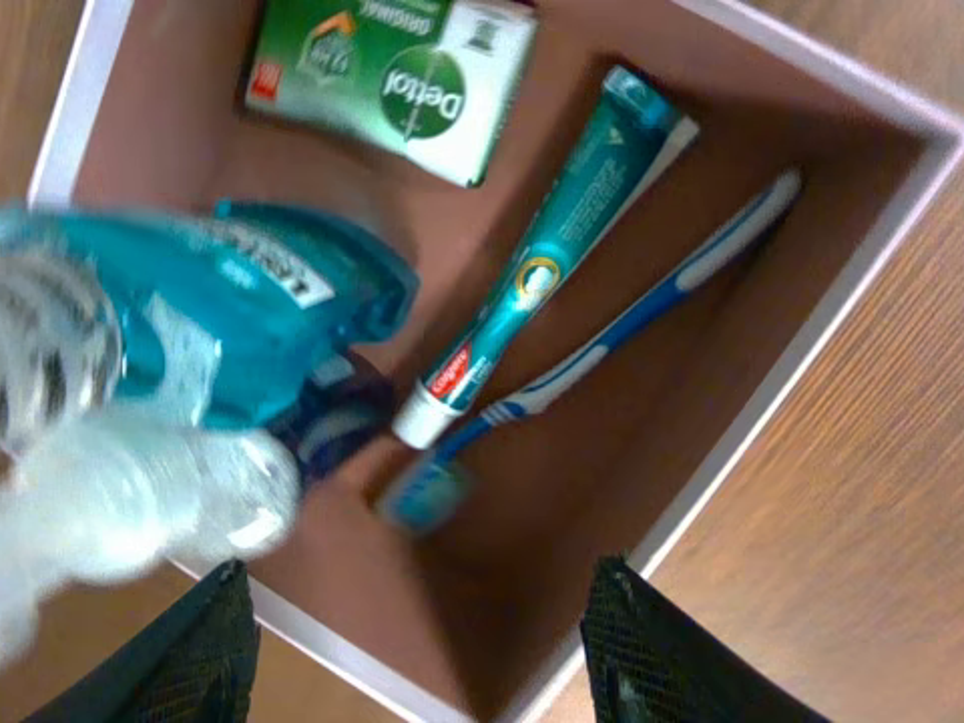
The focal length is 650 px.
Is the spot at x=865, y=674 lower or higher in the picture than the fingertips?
lower
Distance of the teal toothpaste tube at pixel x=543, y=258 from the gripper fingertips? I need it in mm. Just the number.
148
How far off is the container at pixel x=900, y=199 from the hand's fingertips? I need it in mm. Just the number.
123
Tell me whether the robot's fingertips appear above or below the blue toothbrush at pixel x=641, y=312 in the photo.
below
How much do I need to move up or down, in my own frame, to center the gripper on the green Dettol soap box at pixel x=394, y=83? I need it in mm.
up by 61
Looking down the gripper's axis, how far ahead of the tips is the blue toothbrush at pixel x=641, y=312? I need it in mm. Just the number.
140
